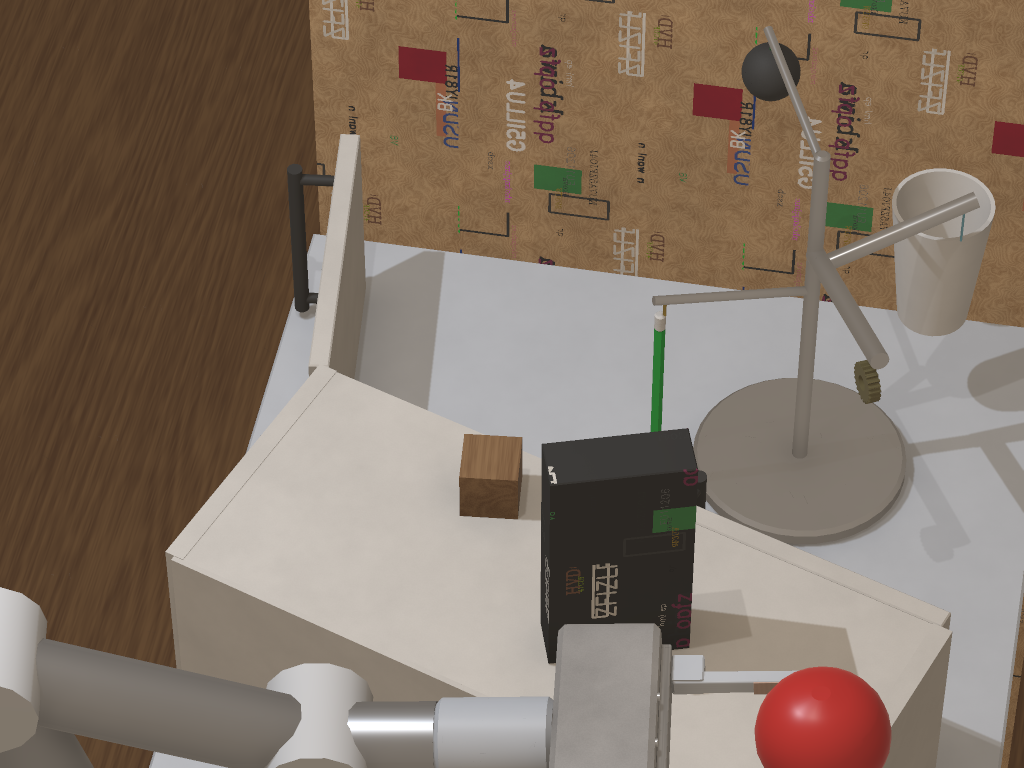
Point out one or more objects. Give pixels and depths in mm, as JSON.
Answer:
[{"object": "gear", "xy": [867, 382], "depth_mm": 2655}, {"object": "box", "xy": [618, 533], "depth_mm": 2489}]

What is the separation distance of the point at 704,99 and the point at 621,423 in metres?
0.247

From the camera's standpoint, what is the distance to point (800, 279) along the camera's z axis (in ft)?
10.126

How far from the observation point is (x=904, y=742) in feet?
8.484

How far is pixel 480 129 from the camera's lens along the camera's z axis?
3034mm

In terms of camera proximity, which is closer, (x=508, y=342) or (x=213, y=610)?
(x=213, y=610)

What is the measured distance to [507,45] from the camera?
2967 mm

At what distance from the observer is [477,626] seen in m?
2.594

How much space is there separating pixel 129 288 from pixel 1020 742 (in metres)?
1.047

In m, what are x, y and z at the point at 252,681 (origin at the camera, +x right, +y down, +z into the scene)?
(-0.170, 0.195, 2.679)

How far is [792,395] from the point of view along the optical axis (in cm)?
292.7

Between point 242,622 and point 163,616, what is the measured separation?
1.278 meters

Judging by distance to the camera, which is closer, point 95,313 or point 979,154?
point 979,154

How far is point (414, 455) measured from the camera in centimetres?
269.3

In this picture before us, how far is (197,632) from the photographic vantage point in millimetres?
2673

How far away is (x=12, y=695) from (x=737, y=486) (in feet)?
2.538

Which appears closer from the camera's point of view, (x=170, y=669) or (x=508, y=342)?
(x=170, y=669)

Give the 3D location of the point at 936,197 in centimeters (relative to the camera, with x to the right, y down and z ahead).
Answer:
(29.4, -12.9, 283.5)
